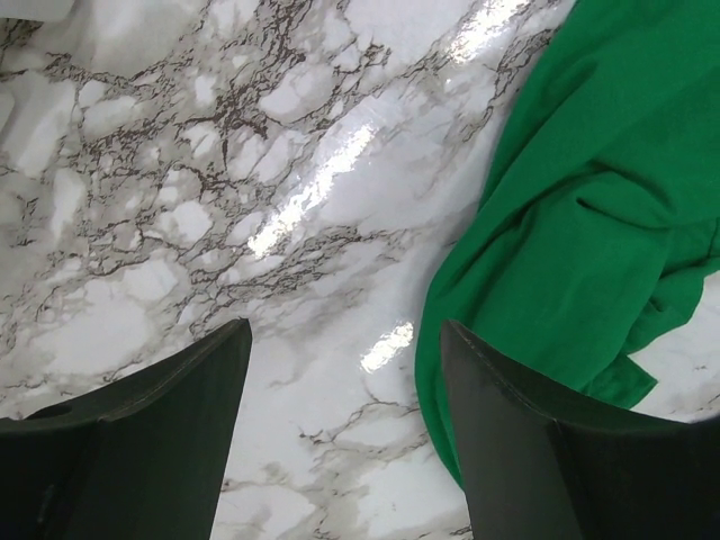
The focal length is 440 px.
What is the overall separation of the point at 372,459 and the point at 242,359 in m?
0.167

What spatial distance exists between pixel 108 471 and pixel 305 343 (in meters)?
0.189

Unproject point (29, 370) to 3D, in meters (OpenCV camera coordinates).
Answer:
(-0.212, 0.061, 0.277)

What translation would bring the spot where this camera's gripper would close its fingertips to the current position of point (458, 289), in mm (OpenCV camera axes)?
(52, -12, 62)

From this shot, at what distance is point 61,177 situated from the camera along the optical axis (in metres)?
0.241

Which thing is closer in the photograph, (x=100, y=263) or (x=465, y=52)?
(x=465, y=52)

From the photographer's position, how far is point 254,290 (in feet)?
0.821

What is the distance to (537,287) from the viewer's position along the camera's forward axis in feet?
0.627

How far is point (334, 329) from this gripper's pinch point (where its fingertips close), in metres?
0.105

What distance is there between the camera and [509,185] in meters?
0.197

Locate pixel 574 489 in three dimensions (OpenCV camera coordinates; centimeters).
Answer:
(2.8, 2.9, 5.8)

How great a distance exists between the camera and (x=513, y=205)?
0.196 m

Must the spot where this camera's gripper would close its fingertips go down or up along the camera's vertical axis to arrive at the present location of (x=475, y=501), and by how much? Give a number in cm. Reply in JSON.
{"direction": "down", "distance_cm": 3.7}

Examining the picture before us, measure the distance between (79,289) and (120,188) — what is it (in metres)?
0.069

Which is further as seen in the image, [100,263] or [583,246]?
[100,263]

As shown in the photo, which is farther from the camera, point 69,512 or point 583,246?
point 583,246

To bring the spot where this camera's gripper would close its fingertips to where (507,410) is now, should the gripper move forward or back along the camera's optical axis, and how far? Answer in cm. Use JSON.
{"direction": "back", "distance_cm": 6.6}

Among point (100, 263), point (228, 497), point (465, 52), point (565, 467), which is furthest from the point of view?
point (228, 497)

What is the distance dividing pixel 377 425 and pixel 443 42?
0.213 m

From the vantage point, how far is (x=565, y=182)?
193 mm

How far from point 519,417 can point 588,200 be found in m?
0.136

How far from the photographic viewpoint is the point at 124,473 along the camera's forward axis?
0.073m

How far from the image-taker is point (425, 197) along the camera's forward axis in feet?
0.750

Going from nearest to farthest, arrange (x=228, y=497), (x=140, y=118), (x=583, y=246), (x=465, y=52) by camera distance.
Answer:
1. (x=583, y=246)
2. (x=465, y=52)
3. (x=140, y=118)
4. (x=228, y=497)

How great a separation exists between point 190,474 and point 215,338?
37 millimetres

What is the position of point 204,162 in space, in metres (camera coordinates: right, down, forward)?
(-0.084, -0.060, 0.233)

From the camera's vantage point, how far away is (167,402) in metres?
0.088
